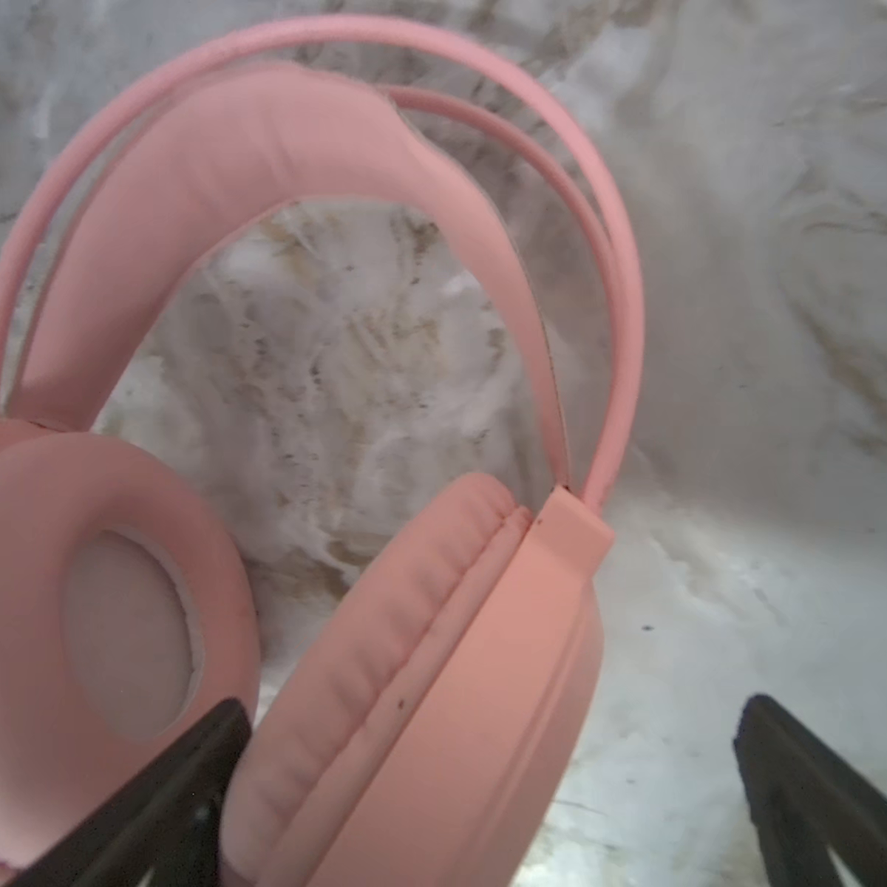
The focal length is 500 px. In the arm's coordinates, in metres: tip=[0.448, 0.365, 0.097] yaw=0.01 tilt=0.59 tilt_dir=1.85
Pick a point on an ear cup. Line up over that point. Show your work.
Ear cup: pixel (298, 777)
Where the gripper would land: (490, 723)
Error right in the image ~ -0.022 m
Error up in the image ~ 0.003 m
Image right, in the arm's axes = (cos(yaw), sin(yaw)) = (cos(0.01), sin(0.01)) = (1.000, 0.010)
Image up, in the arm's axes = (-sin(yaw), cos(yaw)) = (-0.010, 1.000)
Move = error right * image right + error up * image up = -0.022 * (1.000, 0.010) + 0.003 * (-0.010, 1.000) = (-0.022, 0.003) m
Target = tip + move = (0.448, 0.365) + (-0.022, 0.003) = (0.426, 0.368) m
Distance to move = sqrt((-0.022)**2 + 0.003**2) = 0.022 m
Already lined up (within 0.02 m)? 0.022 >= 0.02, so no
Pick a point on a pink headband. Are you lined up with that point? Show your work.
Pink headband: pixel (386, 29)
Where the gripper would land: (490, 723)
Error right in the image ~ -0.040 m
Error up in the image ~ 0.177 m
Image right, in the arm's axes = (cos(yaw), sin(yaw)) = (cos(0.01), sin(0.01)) = (1.000, 0.010)
Image up, in the arm's axes = (-sin(yaw), cos(yaw)) = (-0.010, 1.000)
Move = error right * image right + error up * image up = -0.040 * (1.000, 0.010) + 0.177 * (-0.010, 1.000) = (-0.042, 0.177) m
Target = tip + move = (0.448, 0.365) + (-0.042, 0.177) = (0.406, 0.542) m
Distance to move = sqrt((-0.042)**2 + 0.177**2) = 0.182 m
Lined up (within 0.02 m)? 0.182 >= 0.02, so no
